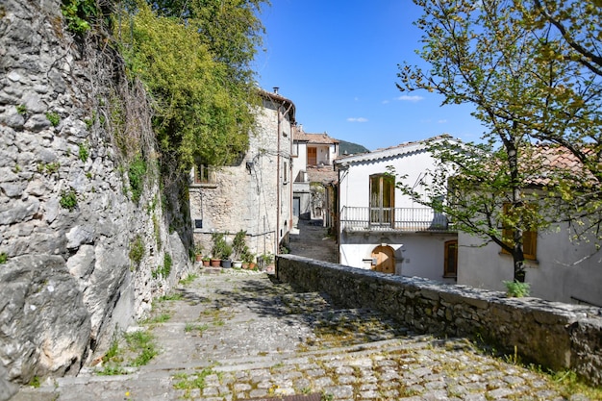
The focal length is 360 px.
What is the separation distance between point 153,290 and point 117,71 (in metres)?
4.23

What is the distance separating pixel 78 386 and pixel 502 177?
648 cm

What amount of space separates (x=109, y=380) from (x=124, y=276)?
2.11 metres

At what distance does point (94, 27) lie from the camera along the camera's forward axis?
448 centimetres

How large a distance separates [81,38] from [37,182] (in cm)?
188

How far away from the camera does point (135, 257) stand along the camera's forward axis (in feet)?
19.2

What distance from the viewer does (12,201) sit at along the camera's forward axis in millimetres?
3201

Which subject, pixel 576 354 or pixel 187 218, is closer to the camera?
pixel 576 354

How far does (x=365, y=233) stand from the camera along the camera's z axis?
15125 mm

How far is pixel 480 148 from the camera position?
275 inches

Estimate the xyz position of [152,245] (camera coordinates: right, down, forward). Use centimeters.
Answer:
(-302, 92, 725)

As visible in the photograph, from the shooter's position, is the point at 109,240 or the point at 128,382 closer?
the point at 128,382

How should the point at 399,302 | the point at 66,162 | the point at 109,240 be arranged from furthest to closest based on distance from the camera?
1. the point at 399,302
2. the point at 109,240
3. the point at 66,162

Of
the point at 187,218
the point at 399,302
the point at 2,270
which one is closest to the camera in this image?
the point at 2,270

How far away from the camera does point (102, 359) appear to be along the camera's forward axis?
4.24 meters

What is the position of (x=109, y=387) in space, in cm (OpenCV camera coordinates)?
(-169, 164, 313)

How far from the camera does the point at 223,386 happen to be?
3195 millimetres

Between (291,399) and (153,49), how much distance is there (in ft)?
21.1

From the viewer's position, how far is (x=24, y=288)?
299cm

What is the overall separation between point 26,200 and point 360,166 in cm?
1310

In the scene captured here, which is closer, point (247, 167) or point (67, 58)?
point (67, 58)

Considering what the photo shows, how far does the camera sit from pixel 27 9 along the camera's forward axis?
3391 millimetres

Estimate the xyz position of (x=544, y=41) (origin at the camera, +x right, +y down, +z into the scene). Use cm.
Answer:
(317, -207, 464)
